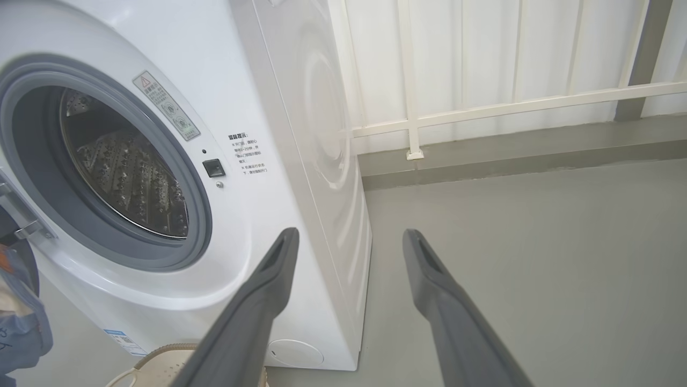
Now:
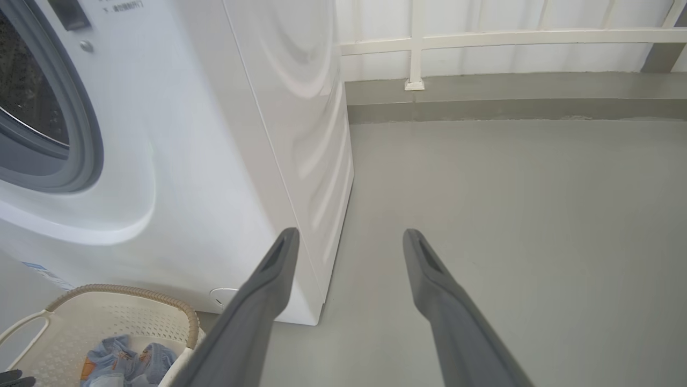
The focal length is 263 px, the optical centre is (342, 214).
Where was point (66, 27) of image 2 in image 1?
[210, 175]
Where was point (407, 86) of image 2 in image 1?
[408, 156]
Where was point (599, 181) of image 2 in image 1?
[589, 222]
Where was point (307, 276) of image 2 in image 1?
[347, 324]
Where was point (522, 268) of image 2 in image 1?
[529, 306]
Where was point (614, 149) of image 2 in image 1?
[599, 193]
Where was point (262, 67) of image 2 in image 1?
[317, 182]
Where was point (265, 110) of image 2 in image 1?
[319, 207]
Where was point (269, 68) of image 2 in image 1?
[319, 181]
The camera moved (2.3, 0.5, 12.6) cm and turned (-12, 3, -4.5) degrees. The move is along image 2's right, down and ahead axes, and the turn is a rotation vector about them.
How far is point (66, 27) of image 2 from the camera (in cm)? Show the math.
In image 1: (210, 175)
Lens distortion: too large to triangulate
Estimated depth ≈ 17.9 cm
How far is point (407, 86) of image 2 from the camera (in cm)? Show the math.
In image 1: (408, 156)
Lens distortion: small
With the camera's turn undone = (408, 156) rotated by (12, -3, 4.5) degrees = (404, 101)
Parallax in y = 101 - 86 = 15 px
Pixels from centre = 101 - 214 = -113 px
Depth = (focal length × move down - pixels from centre × move ahead) / parallax = (263 × 0.5 - (-113) × 12.6) / 15 = (131.5 - (-1423.8)) / 15 = 1555.3 / 15 = 103.7 cm
